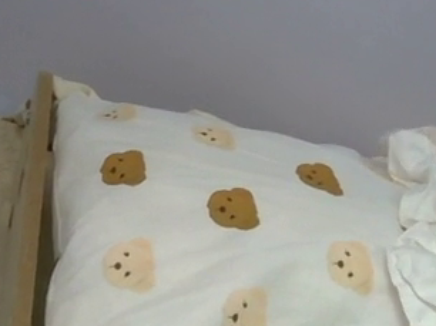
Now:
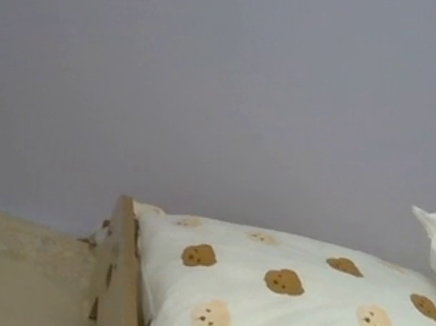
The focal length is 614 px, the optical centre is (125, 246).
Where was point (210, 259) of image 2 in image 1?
[137, 175]
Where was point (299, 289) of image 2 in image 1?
[253, 220]
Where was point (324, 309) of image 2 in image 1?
[283, 249]
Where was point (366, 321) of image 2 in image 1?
[339, 265]
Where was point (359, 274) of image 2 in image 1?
[339, 190]
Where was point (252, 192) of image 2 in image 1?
[217, 59]
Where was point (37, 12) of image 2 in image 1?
out of view
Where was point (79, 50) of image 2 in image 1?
out of view
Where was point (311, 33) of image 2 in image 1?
out of view
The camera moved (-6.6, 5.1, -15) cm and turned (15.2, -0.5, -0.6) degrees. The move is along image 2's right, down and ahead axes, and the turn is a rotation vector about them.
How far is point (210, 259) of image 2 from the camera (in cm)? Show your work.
Match in image 1: (137, 175)
Lens distortion: small
Corrected for the turn = (137, 175) rotated by (-15.2, 0.5, 0.6) degrees = (142, 339)
Disparity in y = 339 - 259 = 80 px
Pixels from centre = 339 - 246 = 93 px
Depth = (focal length * move down - pixels from centre * move ahead) / disparity = (614 * 5.1 - 93 * (-15)) / 80 = (3131.4 - (-1395)) / 80 = 4526.4 / 80 = 56.6 cm
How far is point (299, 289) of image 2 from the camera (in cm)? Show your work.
Match in image 1: (253, 220)
Lens distortion: small
Corrected for the turn = (253, 220) rotated by (-15.2, 0.5, 0.6) degrees = (261, 387)
Disparity in y = 387 - 289 = 98 px
Pixels from centre = 387 - 246 = 141 px
Depth = (focal length * move down - pixels from centre * move ahead) / disparity = (614 * 5.1 - 141 * (-15)) / 98 = (3131.4 - (-2115)) / 98 = 5246.4 / 98 = 53.5 cm
